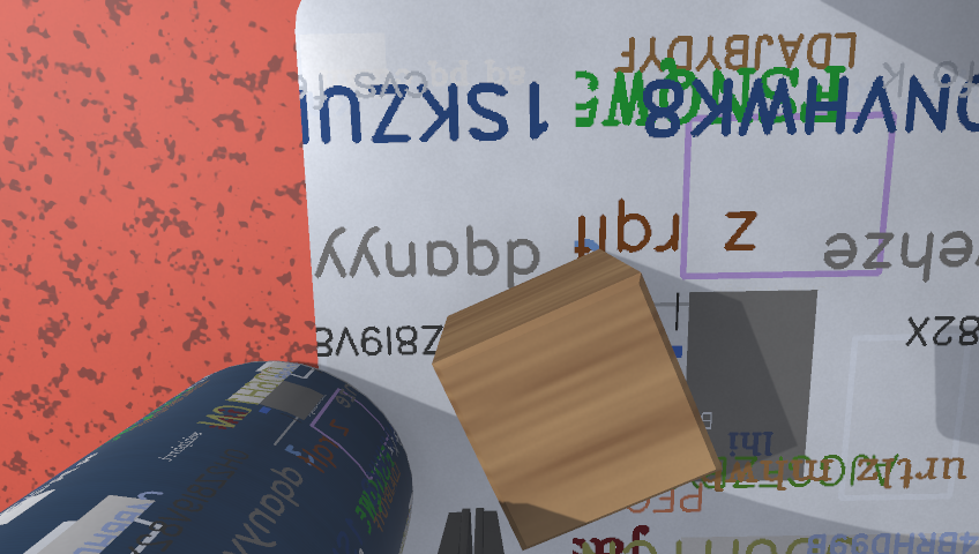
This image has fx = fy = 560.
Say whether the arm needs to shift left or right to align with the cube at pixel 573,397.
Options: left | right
right
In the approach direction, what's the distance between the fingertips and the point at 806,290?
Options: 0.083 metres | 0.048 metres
0.048 metres
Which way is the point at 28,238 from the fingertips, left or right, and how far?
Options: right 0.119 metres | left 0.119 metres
left 0.119 metres
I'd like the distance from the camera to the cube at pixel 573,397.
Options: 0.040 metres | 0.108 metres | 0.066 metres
0.108 metres
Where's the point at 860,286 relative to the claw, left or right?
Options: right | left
right
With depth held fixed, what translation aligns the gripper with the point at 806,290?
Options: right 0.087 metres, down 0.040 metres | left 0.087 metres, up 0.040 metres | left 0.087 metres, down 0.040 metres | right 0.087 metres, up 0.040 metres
right 0.087 metres, up 0.040 metres
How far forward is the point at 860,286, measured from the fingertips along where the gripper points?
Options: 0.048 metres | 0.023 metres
0.048 metres
